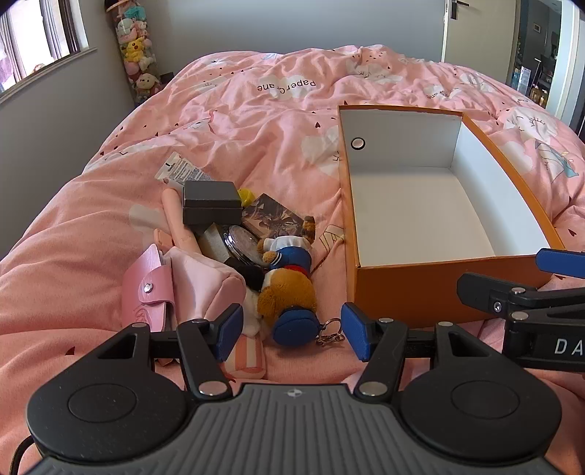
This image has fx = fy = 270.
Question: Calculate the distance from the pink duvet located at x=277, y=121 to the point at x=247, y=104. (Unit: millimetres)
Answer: 176

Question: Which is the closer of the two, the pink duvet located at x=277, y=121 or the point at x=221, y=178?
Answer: point at x=221, y=178

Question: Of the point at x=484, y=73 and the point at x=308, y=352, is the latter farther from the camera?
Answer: no

